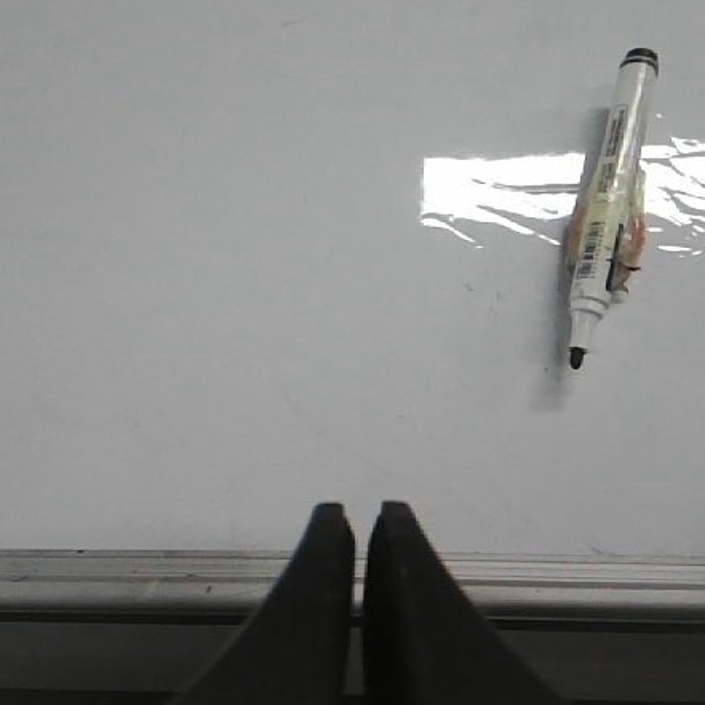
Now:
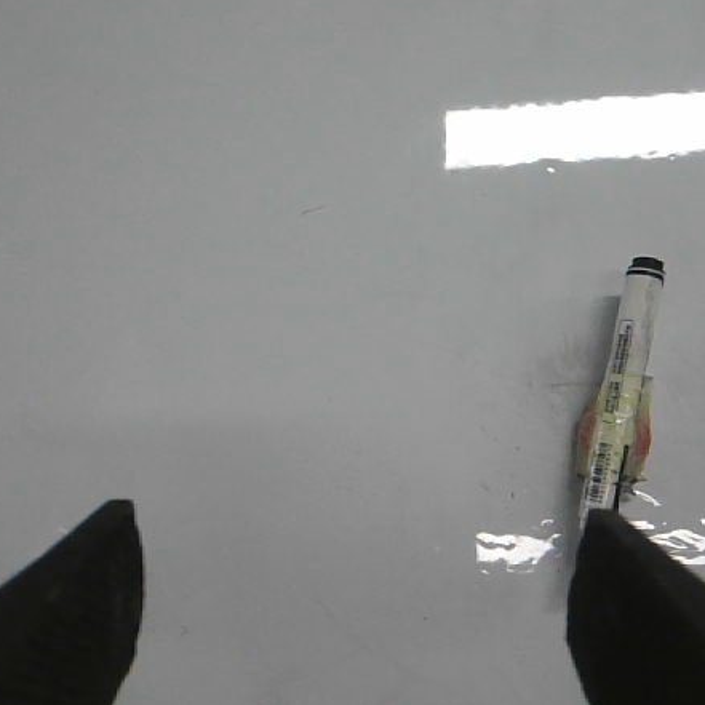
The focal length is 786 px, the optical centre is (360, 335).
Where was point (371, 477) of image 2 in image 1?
[347, 275]
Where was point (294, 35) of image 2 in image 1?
out of view
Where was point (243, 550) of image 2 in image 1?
[205, 346]
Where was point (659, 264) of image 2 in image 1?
[653, 55]
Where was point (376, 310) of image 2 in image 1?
[357, 116]
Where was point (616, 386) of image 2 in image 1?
[609, 167]
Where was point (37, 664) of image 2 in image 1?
on the gripper
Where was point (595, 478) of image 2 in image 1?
[587, 256]
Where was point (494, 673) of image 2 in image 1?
[476, 474]
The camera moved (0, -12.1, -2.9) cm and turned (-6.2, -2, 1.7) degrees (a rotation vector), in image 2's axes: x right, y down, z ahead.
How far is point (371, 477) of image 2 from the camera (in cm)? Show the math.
Match in image 1: (347, 275)
Lens distortion: small
Corrected for the turn = (347, 275) rotated by (6.2, 2, -1.7) degrees = (371, 188)
Parallax in y = 188 - 477 = -289 px
Pixels from centre = 188 - 335 = -147 px
Depth = (focal length * move down - pixels from centre * move ahead) / parallax = (786 * (-12.1) - (-147) * (-2.9)) / (-289) = (-9510.6 - 426.3) / (-289) = -9936.9 / (-289) = 34.4 cm
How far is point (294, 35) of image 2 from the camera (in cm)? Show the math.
Match in image 1: out of view, so can't triangulate
Depth: about 39.6 cm
